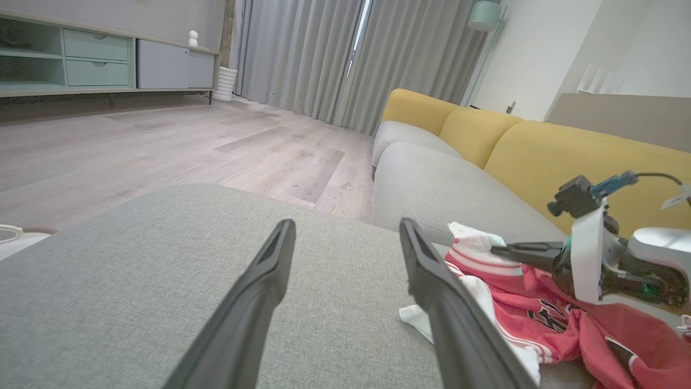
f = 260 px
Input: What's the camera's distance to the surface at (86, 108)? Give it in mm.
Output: About 1618mm
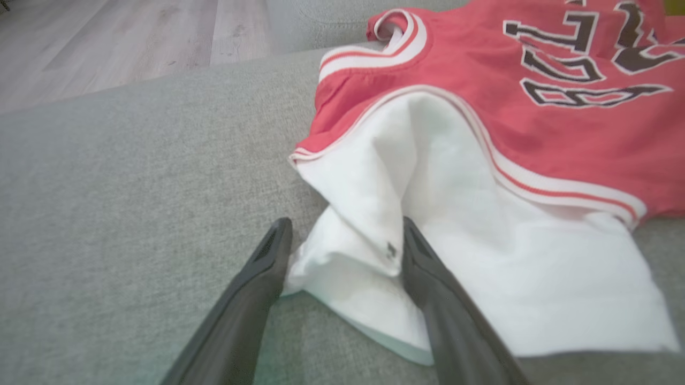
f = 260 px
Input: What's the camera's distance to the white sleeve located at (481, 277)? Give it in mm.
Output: About 88mm
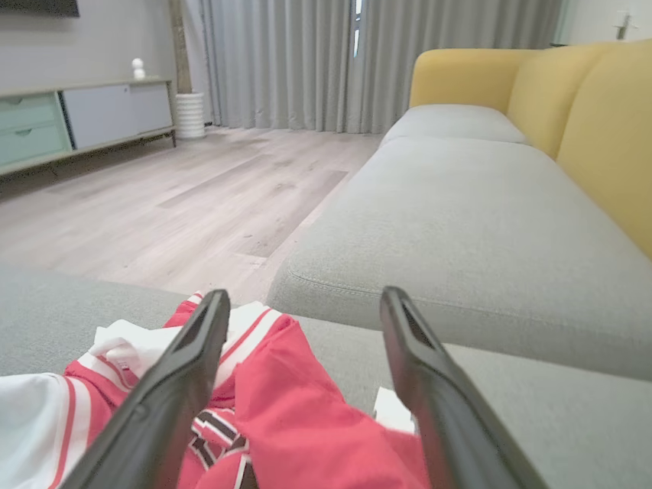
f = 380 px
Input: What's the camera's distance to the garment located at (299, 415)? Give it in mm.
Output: About 197mm
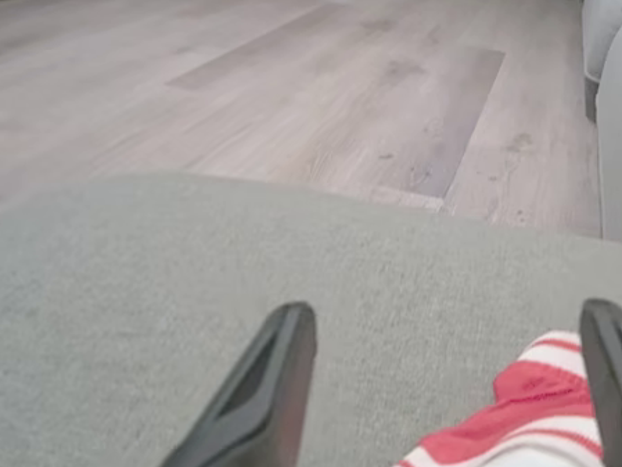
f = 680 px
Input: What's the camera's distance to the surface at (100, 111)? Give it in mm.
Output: About 1499mm
